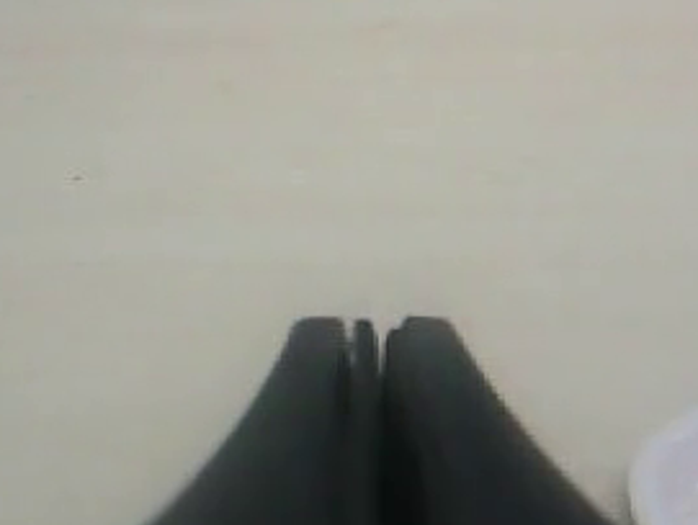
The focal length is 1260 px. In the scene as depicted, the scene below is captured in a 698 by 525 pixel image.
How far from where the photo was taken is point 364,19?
0.56 metres

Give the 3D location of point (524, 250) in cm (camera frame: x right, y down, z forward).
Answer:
(5.9, -0.4, 42.9)

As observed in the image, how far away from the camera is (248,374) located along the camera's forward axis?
38.5cm

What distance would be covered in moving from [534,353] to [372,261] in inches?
2.65

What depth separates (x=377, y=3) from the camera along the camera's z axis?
1.891 ft

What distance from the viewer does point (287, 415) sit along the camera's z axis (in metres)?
0.10

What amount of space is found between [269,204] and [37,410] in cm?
11.6

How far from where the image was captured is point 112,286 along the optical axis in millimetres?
418

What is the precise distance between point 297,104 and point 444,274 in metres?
0.12

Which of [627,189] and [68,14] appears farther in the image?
[68,14]

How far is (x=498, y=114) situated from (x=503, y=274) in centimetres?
10.0

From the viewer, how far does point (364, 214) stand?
44.8 centimetres

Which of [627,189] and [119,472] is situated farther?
[627,189]

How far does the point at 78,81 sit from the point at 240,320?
169 mm

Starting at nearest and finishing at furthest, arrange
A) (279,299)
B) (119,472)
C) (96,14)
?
1. (119,472)
2. (279,299)
3. (96,14)

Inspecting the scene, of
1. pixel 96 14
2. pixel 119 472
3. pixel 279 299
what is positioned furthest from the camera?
pixel 96 14

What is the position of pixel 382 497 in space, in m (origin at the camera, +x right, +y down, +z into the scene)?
(0.003, 0.018, 0.103)

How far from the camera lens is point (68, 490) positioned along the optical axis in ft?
1.16

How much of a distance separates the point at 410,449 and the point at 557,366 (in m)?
0.30

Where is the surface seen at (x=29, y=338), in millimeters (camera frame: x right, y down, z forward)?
(-98, 23, 400)

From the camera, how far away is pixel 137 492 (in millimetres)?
351

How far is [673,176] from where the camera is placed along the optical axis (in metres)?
0.46
